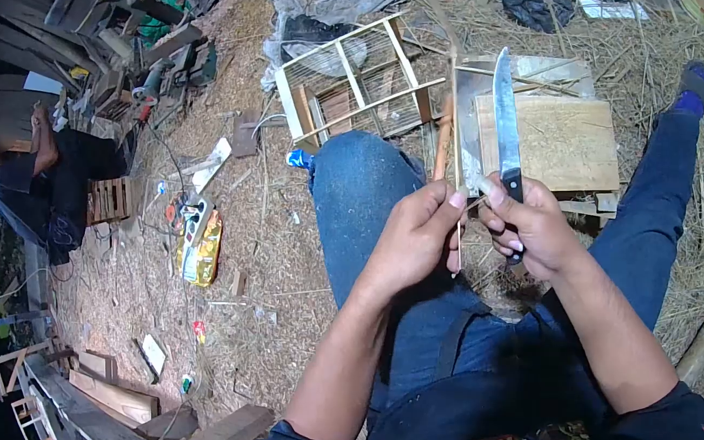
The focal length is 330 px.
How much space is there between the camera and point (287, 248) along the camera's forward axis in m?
0.996

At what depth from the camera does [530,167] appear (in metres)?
0.548

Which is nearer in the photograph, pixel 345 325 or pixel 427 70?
pixel 345 325

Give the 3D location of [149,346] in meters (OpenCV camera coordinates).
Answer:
(-0.990, 0.537, 1.287)

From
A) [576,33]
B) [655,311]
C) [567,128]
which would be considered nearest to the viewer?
[655,311]

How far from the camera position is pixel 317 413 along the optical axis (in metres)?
0.313

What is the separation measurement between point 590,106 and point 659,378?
0.526 m

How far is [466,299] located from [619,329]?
213mm

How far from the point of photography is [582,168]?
52.0cm

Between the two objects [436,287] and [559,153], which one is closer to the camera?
[436,287]

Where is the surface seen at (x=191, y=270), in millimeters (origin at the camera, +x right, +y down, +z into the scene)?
(-622, 170, 1163)

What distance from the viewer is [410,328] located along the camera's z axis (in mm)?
394

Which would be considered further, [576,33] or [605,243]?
[576,33]

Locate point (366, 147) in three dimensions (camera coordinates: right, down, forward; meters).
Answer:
(0.016, -0.084, 0.385)

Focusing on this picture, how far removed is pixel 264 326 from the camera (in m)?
1.017

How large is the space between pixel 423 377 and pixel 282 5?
1145 mm

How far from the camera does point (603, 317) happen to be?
259 mm

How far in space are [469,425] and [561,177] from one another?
0.474m

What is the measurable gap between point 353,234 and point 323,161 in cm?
10.0

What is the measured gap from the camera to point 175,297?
3.990ft

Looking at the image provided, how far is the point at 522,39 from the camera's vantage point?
0.746 meters

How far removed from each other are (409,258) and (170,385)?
1436mm

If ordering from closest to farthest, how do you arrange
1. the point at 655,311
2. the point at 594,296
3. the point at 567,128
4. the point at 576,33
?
the point at 594,296 → the point at 655,311 → the point at 567,128 → the point at 576,33
